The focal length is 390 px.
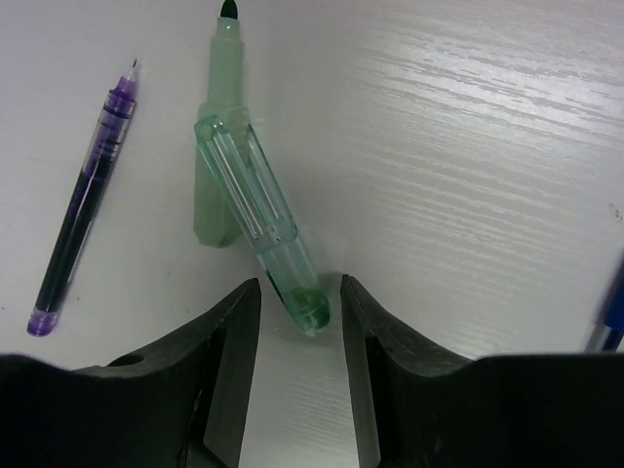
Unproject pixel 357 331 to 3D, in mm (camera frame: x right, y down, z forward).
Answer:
(11, 24, 98)

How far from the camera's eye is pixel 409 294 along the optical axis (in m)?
0.148

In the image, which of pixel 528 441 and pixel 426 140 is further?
pixel 426 140

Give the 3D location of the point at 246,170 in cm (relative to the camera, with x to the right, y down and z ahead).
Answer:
(-2.3, -2.3, 13.3)

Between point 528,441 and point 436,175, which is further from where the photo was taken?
point 436,175

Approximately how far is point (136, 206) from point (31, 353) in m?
0.090

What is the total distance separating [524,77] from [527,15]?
0.019 meters

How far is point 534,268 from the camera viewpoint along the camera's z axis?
5.52 inches

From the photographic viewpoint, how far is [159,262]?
15.7 cm

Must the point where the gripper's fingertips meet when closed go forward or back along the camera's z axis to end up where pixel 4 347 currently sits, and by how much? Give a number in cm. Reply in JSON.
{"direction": "forward", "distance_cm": 2.5}

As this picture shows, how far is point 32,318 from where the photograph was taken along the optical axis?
0.540 feet

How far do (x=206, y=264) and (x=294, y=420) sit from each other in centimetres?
7.7

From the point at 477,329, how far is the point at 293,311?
2.78 inches

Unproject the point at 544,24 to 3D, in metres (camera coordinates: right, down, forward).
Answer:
(0.075, -0.069, 0.124)

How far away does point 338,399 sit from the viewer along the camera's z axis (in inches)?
6.31

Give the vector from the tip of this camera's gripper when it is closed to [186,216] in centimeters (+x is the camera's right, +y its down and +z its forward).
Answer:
(-4.5, -2.7, 0.2)

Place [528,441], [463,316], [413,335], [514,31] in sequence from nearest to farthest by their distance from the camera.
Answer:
[528,441] → [413,335] → [514,31] → [463,316]

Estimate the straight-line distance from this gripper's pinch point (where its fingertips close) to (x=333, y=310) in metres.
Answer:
0.017

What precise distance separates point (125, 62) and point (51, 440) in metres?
0.142

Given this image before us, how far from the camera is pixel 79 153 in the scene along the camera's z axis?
151 mm

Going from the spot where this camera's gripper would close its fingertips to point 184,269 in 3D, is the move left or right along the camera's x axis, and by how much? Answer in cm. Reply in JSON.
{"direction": "left", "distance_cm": 4.7}

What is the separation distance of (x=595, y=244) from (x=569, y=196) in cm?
2.0

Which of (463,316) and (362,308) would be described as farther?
(463,316)

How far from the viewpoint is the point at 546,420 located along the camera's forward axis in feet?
0.099

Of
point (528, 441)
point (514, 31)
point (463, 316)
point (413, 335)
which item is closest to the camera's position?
point (528, 441)

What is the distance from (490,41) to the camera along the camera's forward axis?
12.7 cm

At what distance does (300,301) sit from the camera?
144 mm
